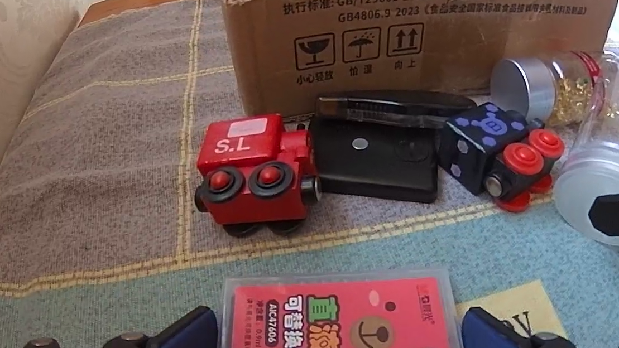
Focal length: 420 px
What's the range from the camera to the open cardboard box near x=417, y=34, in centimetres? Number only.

20.1

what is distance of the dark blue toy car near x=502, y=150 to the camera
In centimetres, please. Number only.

18.0

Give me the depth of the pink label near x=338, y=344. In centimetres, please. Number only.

14.0

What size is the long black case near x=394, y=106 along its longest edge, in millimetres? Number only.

72

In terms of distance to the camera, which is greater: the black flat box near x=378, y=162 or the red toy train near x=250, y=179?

black flat box

